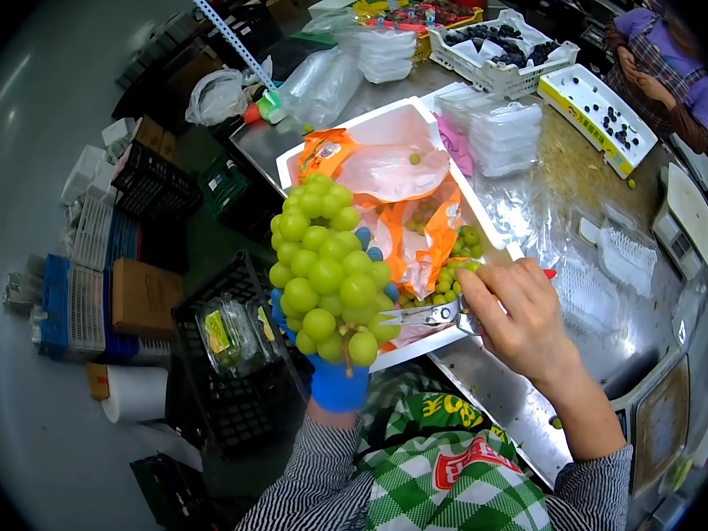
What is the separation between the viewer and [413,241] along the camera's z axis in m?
0.573

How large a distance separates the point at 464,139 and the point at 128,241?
2691mm

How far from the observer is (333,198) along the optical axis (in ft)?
0.811

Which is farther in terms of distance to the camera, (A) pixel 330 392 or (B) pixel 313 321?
(A) pixel 330 392

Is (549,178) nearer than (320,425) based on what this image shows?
No

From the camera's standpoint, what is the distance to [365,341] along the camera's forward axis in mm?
202

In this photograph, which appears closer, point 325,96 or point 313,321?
point 313,321

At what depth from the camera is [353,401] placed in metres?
0.288

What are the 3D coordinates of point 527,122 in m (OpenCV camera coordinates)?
(0.372, -0.307, 0.433)

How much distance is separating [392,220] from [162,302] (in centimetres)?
201.5

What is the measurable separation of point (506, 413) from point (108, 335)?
2.235 m

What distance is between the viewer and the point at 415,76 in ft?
2.543

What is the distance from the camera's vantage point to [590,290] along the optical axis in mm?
424

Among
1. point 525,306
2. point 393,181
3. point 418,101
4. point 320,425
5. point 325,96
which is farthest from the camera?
point 325,96

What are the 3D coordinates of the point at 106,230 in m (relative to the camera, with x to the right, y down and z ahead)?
(-2.095, -0.307, 1.566)

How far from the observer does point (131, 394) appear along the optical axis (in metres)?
1.283

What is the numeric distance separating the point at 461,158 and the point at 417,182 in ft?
0.647

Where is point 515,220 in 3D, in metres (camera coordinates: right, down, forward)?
(0.380, -0.107, 0.551)

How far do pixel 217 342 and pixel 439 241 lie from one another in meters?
0.607

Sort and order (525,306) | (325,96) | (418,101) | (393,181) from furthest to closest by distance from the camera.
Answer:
1. (325,96)
2. (393,181)
3. (418,101)
4. (525,306)

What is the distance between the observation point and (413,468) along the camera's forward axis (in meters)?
0.214

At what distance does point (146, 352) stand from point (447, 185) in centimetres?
233.9

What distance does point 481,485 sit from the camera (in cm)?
14.9
